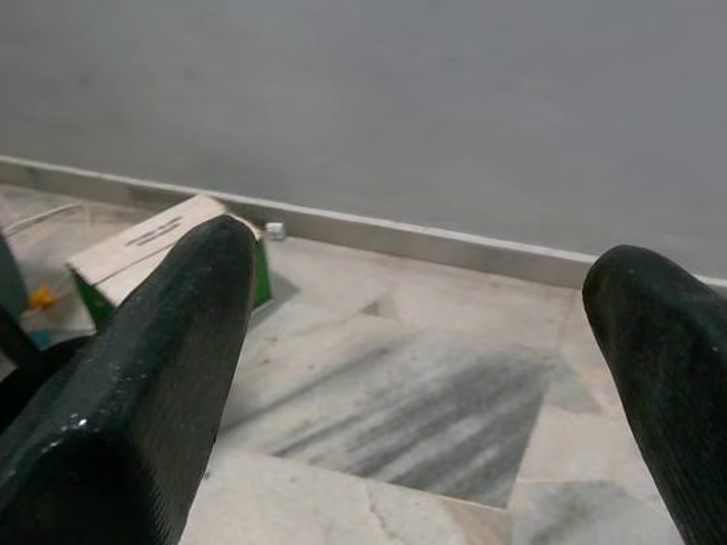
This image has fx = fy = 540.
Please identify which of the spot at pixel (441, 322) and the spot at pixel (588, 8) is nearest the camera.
spot at pixel (588, 8)
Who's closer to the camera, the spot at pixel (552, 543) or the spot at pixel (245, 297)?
spot at pixel (245, 297)
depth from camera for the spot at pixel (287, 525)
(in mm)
820
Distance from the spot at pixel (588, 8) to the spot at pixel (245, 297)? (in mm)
854
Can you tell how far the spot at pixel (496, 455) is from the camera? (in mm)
874
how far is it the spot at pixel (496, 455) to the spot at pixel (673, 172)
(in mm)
553
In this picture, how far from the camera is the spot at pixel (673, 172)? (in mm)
871
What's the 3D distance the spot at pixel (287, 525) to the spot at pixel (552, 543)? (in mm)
389
